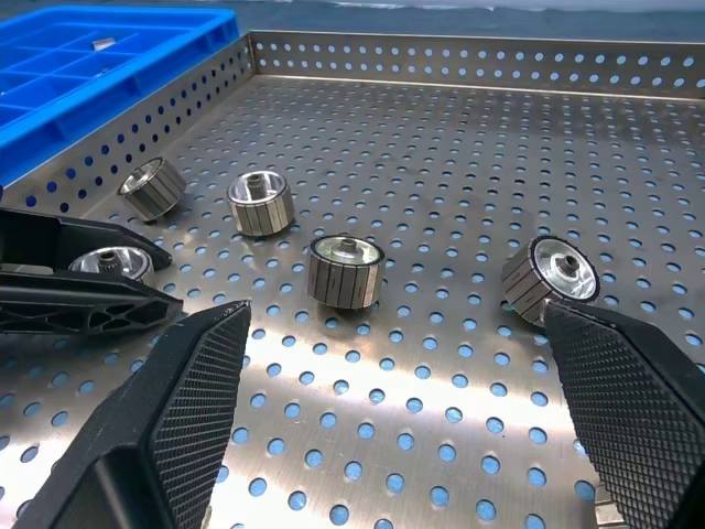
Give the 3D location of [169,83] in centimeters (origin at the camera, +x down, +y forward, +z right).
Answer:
(-15.3, 36.3, -14.8)

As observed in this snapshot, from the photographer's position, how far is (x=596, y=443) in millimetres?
81

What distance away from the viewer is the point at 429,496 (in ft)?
0.52

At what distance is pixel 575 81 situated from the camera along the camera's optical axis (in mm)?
390

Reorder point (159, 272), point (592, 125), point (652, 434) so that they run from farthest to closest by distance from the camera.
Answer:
point (592, 125)
point (159, 272)
point (652, 434)

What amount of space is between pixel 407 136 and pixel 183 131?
0.20 meters

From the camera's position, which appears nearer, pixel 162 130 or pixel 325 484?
pixel 325 484

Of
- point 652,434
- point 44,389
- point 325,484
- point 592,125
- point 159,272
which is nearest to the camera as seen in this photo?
point 652,434

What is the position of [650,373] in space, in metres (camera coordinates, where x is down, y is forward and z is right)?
(0.017, 0.068, 0.048)

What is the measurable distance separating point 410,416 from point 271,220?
5.55 inches

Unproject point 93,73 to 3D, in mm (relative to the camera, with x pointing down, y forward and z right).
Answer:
(-185, 416, -243)

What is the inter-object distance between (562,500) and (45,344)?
0.24 meters

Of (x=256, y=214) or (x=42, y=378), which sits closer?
(x=42, y=378)

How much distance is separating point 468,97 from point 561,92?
0.08 m

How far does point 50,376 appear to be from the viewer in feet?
0.67

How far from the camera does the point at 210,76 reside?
16.13 inches

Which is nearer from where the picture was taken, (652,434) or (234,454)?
(652,434)

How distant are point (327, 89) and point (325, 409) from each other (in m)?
0.35

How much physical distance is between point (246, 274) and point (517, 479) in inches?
6.57

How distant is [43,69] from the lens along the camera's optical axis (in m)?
0.42

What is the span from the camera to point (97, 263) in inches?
8.83

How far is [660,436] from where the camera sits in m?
0.07

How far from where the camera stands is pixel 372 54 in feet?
1.41
